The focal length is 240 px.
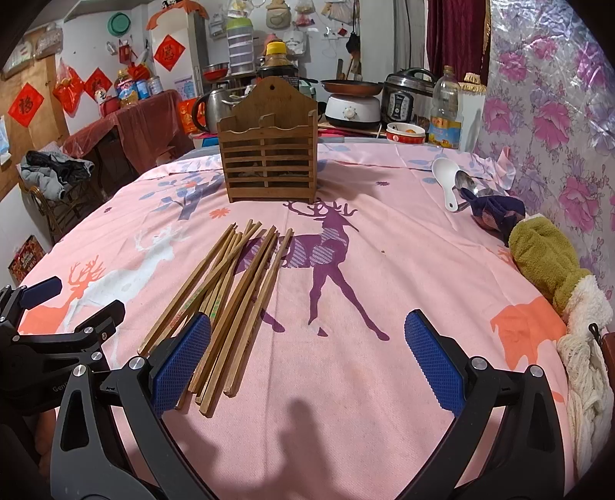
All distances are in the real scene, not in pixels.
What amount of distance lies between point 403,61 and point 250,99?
2.131 m

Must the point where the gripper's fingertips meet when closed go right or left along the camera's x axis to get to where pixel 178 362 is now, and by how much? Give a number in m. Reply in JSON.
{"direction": "left", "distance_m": 0.051}

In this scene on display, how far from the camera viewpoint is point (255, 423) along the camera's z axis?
12.0 cm

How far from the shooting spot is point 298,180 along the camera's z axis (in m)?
0.342

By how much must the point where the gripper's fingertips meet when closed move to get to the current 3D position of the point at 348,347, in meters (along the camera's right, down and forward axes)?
(0.029, 0.041, 0.038)

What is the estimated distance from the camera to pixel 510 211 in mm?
238

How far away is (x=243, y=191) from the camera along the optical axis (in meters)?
0.363

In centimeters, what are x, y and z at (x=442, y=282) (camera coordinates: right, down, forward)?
(13.6, 3.7, 20.8)

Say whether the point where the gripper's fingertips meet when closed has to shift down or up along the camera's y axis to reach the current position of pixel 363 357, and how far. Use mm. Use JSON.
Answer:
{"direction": "down", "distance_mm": 47}

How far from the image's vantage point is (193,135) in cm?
178.0

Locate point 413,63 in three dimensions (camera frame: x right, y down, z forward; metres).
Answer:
(0.933, -1.606, 1.464)

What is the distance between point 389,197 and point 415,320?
0.293 metres

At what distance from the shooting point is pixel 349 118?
0.792 meters

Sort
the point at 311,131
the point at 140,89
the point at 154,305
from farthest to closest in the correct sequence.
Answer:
the point at 140,89
the point at 311,131
the point at 154,305

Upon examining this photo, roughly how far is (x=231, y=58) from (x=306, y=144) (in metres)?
2.133

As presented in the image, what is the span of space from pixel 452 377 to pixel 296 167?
0.320 m

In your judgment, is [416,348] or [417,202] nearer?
[416,348]

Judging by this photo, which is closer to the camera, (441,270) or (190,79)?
(441,270)

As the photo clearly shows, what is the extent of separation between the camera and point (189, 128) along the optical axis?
1770 millimetres

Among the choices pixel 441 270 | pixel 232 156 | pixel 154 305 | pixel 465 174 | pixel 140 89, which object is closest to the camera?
pixel 154 305

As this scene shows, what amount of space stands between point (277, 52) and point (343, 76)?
2.115 m

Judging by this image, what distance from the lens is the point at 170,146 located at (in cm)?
177.1

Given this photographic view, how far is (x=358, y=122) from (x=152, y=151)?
5.458ft

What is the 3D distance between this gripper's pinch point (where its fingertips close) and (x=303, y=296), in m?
0.082

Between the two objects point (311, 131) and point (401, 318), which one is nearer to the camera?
point (401, 318)

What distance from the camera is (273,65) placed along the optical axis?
30.9cm

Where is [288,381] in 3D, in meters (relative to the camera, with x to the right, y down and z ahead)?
(-0.014, 0.096, 0.147)
